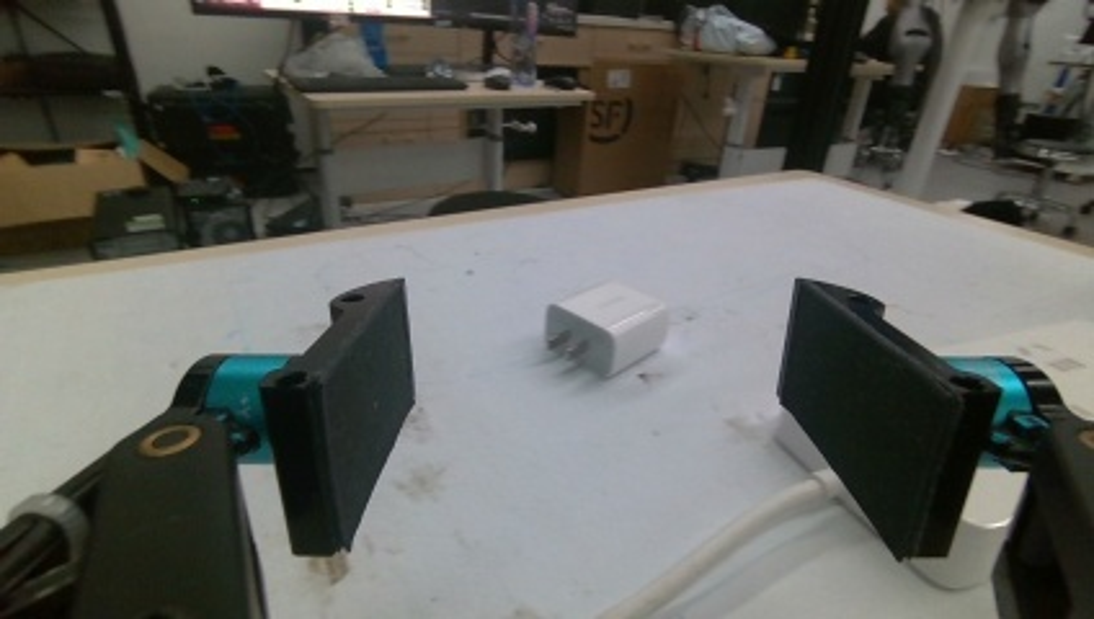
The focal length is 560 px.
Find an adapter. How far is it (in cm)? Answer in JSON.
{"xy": [607, 326], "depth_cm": 27.3}
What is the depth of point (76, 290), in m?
0.332
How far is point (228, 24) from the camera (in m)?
2.591
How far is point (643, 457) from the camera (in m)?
0.233
